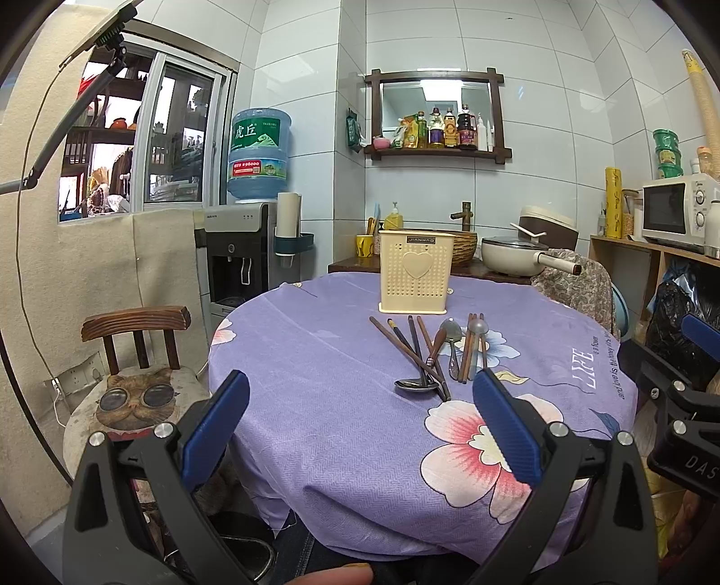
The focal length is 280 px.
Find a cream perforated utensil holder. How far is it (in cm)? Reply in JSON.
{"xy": [415, 271], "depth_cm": 50.5}
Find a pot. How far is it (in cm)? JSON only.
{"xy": [517, 261], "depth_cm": 86.0}
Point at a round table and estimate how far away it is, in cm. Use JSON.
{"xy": [315, 360], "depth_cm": 34.1}
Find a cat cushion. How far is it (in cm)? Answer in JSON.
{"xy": [135, 396], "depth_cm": 34.4}
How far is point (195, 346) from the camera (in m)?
1.044
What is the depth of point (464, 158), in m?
1.242
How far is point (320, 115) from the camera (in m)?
1.029
